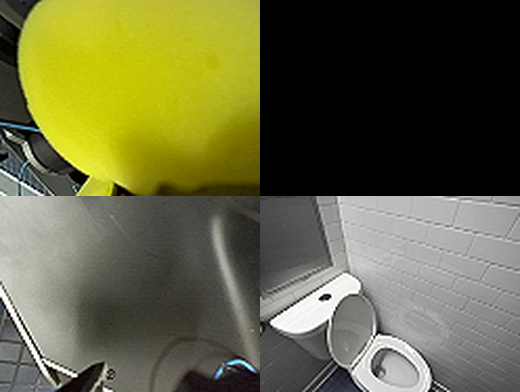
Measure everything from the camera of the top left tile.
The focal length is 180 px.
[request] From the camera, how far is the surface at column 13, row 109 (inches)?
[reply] 8.7 in
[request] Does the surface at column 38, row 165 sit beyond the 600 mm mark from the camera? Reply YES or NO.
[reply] NO
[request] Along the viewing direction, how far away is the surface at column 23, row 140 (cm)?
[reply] 26.2 cm
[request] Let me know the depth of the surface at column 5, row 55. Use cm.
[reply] 16.3 cm
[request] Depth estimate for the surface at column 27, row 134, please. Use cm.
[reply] 26.1 cm
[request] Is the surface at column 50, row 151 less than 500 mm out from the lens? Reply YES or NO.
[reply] YES
